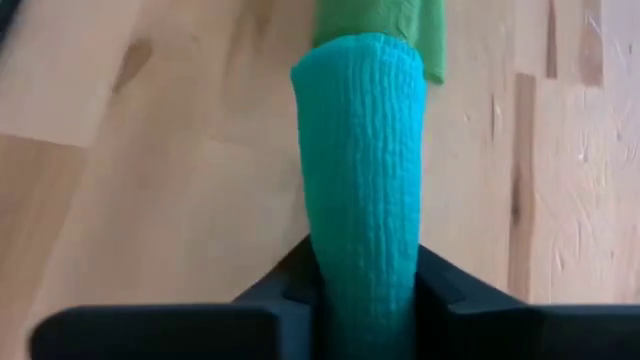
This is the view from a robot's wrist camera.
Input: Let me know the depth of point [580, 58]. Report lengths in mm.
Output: It's about 153mm away.
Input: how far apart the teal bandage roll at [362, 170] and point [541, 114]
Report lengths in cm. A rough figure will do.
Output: Roughly 12cm in a straight line.
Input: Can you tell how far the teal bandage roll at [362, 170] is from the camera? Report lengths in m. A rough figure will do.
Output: Depth: 0.07m.
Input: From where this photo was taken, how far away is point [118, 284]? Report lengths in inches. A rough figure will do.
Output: The depth is 5in.
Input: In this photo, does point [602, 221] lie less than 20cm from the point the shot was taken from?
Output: Yes.
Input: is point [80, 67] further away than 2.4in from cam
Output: Yes.
